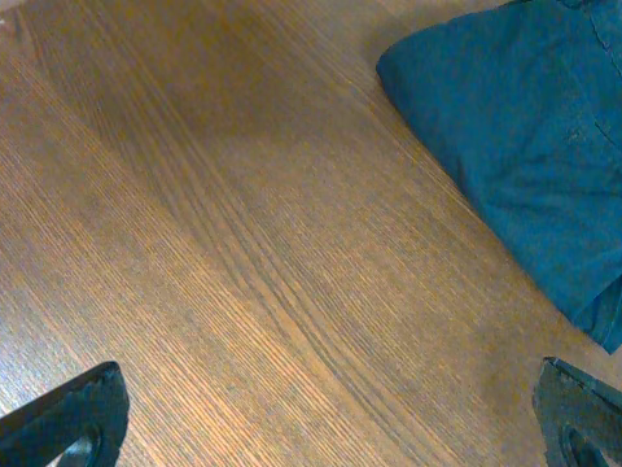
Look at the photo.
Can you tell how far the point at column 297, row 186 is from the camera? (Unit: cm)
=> I'd estimate 32.0 cm.
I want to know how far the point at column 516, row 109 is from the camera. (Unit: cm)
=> Roughly 31.0 cm from the viewpoint.
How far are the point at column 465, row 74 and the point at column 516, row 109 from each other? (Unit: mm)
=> roughly 47 mm
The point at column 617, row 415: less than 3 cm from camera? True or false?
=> false
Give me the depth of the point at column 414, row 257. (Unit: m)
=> I'd estimate 0.306 m.
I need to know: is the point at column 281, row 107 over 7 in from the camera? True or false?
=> true
